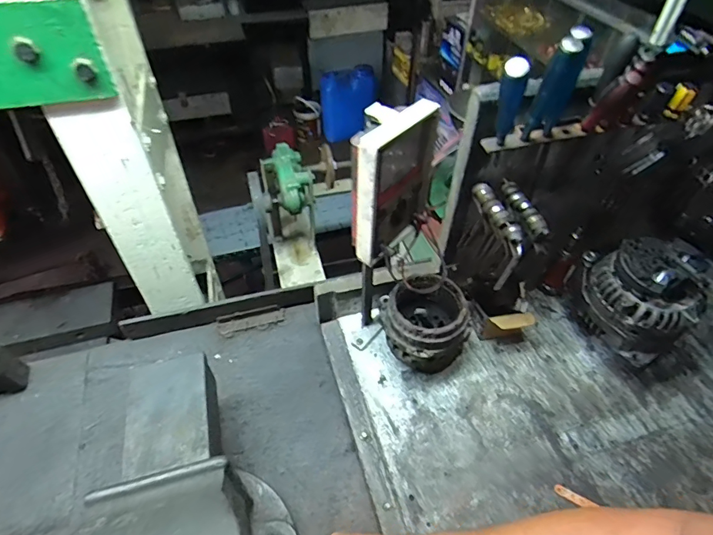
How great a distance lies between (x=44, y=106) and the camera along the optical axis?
596mm

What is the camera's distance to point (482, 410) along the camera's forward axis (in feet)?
2.261

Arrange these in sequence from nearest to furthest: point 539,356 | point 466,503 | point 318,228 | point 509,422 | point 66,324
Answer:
point 466,503 → point 509,422 → point 539,356 → point 66,324 → point 318,228

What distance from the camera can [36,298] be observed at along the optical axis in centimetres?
107.1

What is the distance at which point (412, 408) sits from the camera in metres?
0.691

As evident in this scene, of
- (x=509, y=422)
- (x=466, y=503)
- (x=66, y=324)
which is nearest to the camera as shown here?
(x=466, y=503)

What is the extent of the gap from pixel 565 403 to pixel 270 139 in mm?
2263

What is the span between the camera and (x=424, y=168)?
1.815ft

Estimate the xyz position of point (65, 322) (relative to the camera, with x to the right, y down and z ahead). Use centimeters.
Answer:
(-67.5, 12.7, 101.9)

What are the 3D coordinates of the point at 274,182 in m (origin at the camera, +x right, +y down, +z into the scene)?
(-0.180, -0.185, 0.961)

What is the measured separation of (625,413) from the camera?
2.248ft

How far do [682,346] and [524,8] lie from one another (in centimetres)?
84.4

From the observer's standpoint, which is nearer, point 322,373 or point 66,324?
point 322,373

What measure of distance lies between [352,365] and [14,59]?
623mm

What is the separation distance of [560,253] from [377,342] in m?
0.362

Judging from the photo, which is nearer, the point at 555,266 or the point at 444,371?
the point at 444,371

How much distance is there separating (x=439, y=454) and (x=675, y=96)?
57.6 centimetres

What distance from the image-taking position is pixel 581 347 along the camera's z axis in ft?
2.519

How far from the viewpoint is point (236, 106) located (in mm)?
2667

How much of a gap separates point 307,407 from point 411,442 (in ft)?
0.603

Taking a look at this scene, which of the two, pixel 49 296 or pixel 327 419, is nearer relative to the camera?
pixel 327 419

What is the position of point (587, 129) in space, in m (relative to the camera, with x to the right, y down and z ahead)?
(0.301, -0.180, 0.575)

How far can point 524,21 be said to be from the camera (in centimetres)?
108.6
